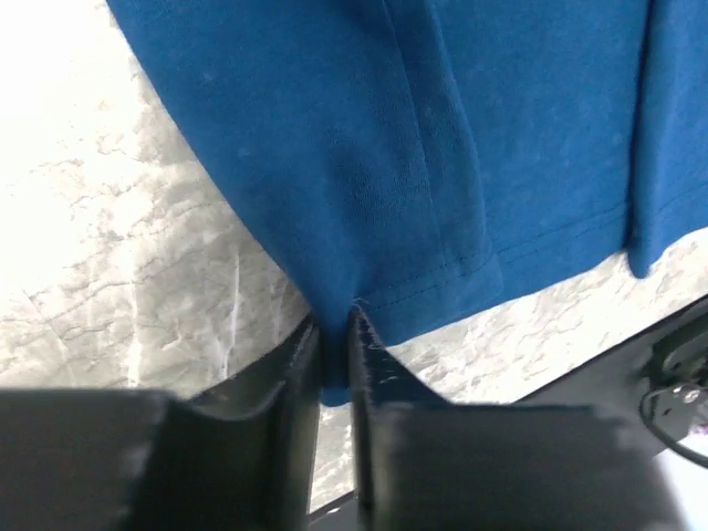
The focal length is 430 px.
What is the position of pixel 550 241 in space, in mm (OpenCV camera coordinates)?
(81, -11, 176)

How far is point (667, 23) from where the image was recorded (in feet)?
0.485

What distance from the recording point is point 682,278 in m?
0.230

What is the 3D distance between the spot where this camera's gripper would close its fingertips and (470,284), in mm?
55

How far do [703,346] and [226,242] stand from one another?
278 mm

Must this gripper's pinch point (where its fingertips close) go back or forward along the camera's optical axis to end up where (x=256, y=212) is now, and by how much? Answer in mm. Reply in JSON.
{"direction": "back", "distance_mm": 23}

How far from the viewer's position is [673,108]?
164 mm

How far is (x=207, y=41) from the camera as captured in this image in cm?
10.3

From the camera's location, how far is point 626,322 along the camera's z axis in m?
0.228

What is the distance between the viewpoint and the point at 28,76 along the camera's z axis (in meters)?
0.096

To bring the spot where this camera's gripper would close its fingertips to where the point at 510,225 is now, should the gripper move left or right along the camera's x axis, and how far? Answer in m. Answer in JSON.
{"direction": "right", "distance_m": 0.066}

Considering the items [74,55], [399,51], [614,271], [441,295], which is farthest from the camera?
[614,271]

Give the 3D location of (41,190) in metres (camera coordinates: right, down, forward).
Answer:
(-0.077, -0.019, 0.106)

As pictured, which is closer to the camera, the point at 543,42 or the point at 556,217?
the point at 543,42

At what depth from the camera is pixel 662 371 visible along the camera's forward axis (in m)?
0.248

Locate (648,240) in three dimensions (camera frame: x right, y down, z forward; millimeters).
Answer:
(133, -12, 192)

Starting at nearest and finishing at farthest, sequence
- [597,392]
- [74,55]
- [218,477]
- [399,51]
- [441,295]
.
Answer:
[218,477] → [74,55] → [399,51] → [441,295] → [597,392]

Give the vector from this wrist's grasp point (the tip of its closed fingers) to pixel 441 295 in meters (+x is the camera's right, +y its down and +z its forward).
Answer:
(0.039, -0.007, 0.012)

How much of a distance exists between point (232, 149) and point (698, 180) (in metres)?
0.204

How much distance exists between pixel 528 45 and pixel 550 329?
127 mm

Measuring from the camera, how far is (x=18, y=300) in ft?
0.374

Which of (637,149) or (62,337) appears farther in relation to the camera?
(637,149)

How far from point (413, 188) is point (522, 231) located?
0.182 ft

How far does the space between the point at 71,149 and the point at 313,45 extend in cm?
6.6

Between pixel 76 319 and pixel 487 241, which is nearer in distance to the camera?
pixel 76 319

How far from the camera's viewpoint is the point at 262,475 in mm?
61
